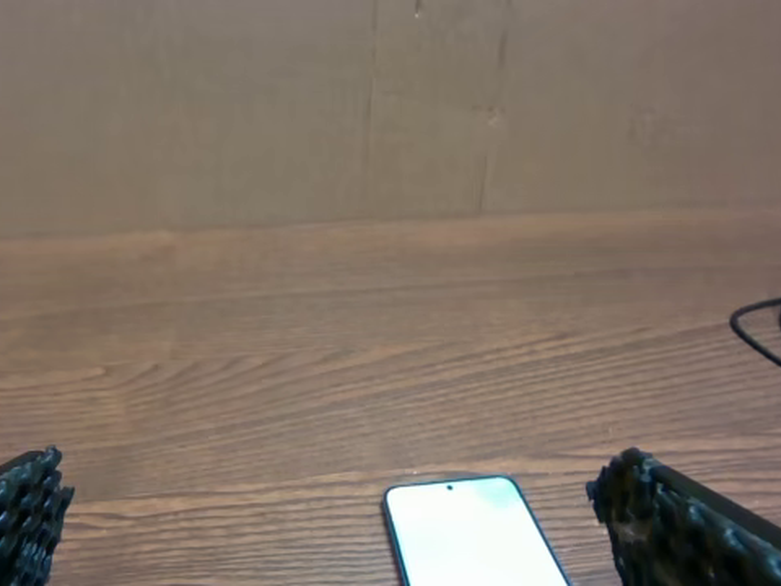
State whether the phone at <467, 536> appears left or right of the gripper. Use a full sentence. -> From the hand's current position, the phone at <467, 536> is to the right.
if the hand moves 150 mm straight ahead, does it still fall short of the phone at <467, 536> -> no
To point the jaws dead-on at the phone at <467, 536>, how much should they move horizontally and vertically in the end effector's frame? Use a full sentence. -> To center the phone at <467, 536> on the tool axis, the gripper moves 79 mm to the right and 157 mm down.
